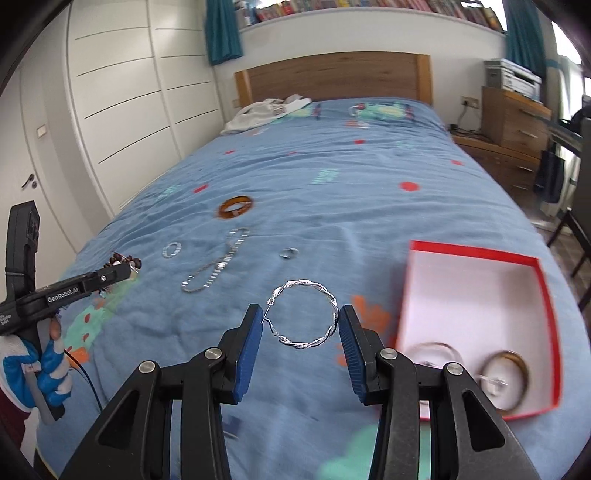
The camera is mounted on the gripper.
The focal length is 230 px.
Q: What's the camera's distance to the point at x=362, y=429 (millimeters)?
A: 152 mm
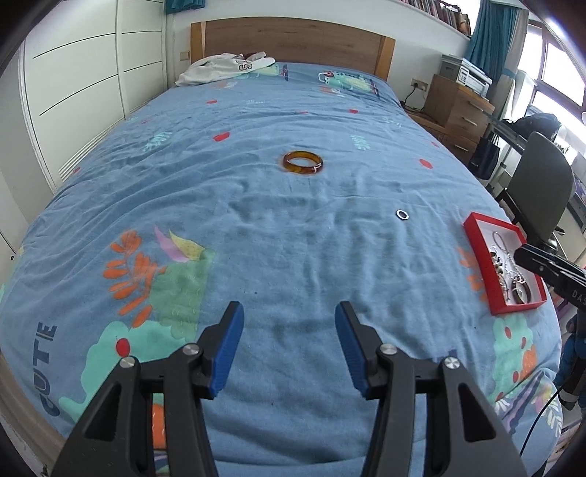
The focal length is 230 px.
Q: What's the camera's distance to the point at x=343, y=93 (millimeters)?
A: 972 mm
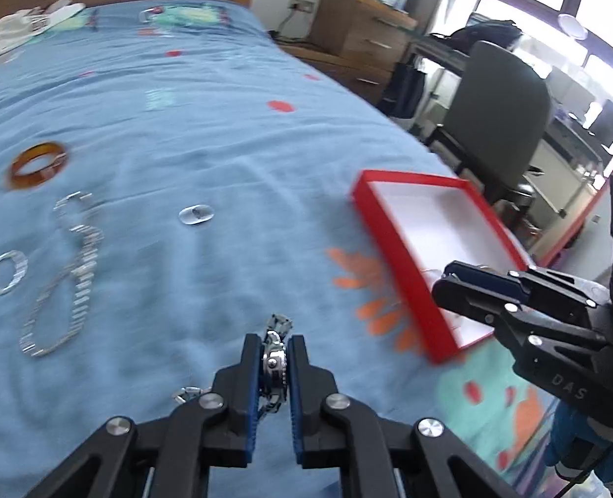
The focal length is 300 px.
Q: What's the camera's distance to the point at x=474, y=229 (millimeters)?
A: 385 mm
